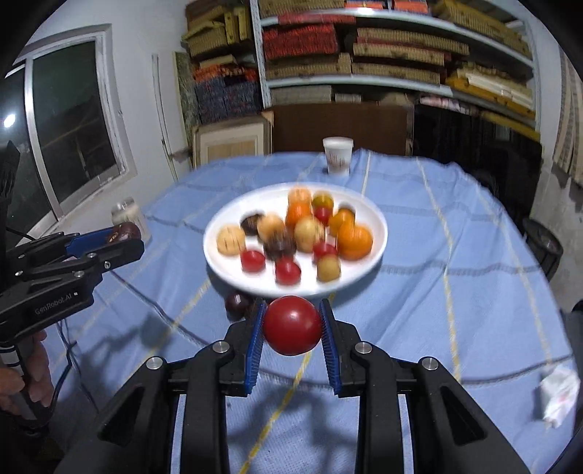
Query: nearer the camera? the red tomato at (292, 325) or the tan round fruit at (231, 236)
Result: The red tomato
Query: what's the real distance the white oval plate at (266, 199) to the blue checked cloth at (458, 290)
I need it in cm.
Result: Approximately 34 cm
Query: the blue checked cloth at (458, 290) or the white oval plate at (266, 199) nearer to camera
Result: The blue checked cloth
Query: width check, the tan round fruit at (231, 236) vs 2 cm: is it wider
Result: Yes
Query: Camera-to-paper cup at (337, 147) range? I need it in cm.
Result: Approximately 47 cm
